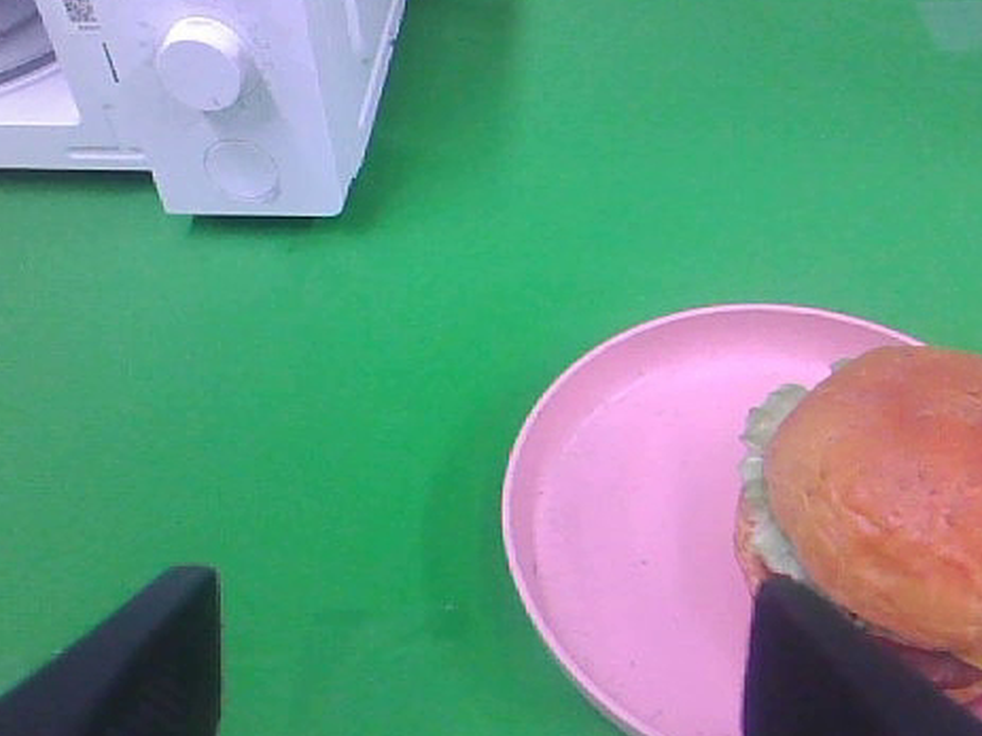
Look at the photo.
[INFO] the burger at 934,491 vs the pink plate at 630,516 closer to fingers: the burger
